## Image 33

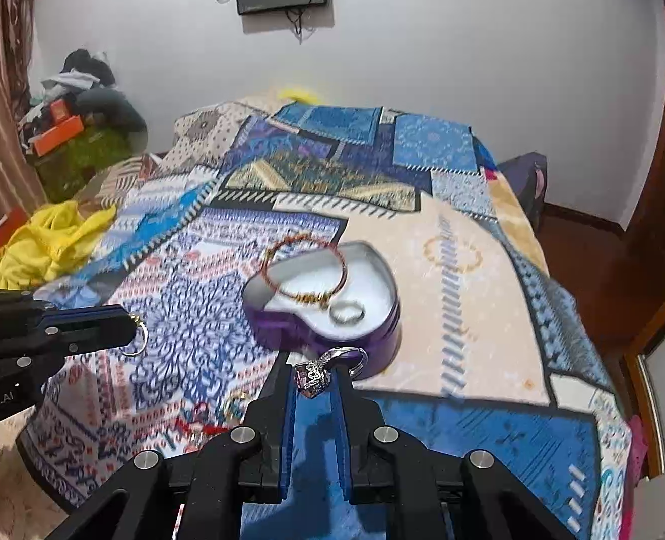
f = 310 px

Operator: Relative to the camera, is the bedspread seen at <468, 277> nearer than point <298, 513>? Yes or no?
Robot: no
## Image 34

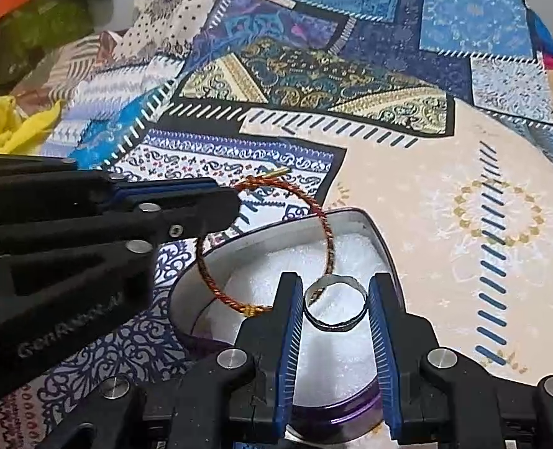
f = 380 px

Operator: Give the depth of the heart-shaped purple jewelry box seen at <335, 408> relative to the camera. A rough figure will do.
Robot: 11 centimetres
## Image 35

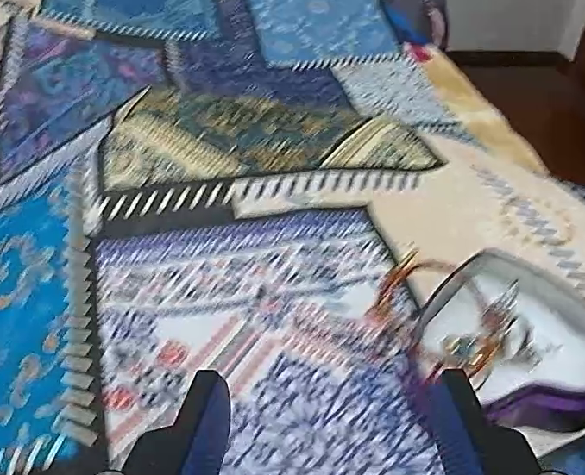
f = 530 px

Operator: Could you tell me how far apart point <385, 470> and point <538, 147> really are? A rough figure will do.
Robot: 166 centimetres
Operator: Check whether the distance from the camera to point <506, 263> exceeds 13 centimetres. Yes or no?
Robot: yes
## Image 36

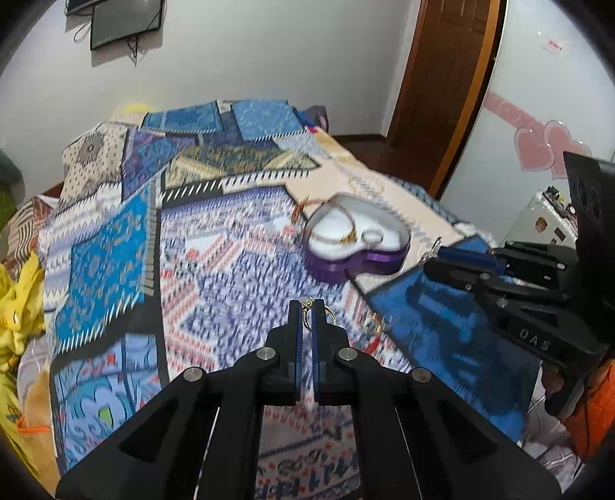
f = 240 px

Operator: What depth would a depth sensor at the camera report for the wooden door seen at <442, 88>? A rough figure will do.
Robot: 129 centimetres
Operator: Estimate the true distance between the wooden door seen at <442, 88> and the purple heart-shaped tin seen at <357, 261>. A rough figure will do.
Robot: 193 centimetres
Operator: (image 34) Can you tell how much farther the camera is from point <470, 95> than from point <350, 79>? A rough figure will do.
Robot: 13 centimetres
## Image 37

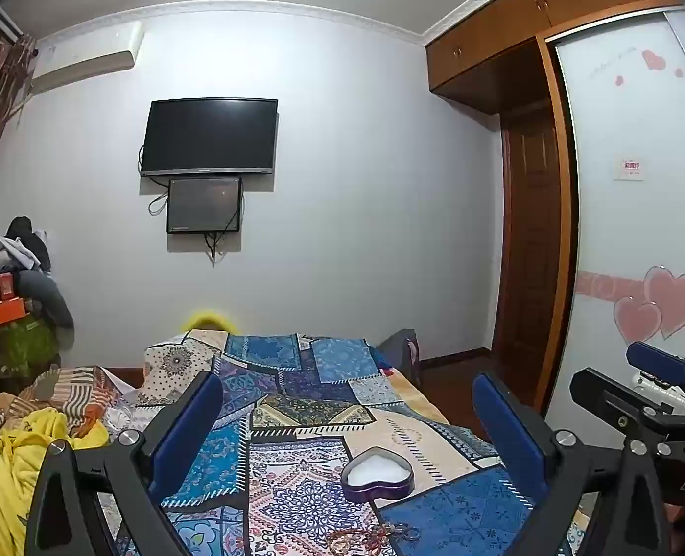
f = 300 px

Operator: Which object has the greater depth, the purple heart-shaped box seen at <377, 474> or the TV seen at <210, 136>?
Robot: the TV
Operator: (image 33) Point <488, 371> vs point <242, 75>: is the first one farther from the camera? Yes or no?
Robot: no
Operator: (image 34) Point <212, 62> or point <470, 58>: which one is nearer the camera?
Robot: point <212, 62>
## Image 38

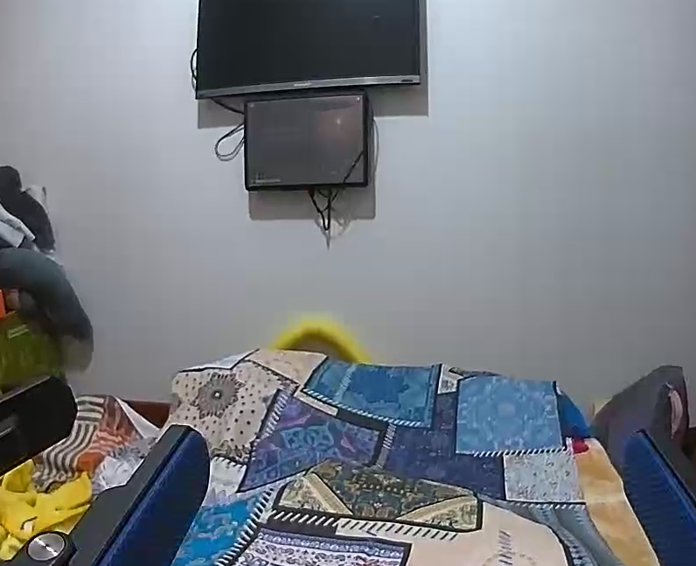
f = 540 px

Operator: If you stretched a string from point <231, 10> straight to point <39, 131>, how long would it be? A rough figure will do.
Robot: 91 centimetres
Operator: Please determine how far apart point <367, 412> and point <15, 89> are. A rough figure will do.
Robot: 192 centimetres
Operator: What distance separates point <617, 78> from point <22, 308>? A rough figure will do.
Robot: 215 centimetres
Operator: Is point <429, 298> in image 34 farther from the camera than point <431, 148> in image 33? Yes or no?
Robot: no
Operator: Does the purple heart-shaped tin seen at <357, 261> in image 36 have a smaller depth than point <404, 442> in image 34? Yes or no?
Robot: no
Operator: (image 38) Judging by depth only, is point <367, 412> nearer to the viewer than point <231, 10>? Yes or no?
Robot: yes
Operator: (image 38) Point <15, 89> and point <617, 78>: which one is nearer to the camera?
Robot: point <617, 78>
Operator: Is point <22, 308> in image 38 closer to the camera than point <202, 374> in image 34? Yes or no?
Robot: no
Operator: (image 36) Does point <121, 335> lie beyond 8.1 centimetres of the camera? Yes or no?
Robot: yes
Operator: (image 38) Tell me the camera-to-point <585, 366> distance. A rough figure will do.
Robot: 169 centimetres
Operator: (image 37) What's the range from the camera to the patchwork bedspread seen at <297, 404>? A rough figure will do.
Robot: 57 centimetres
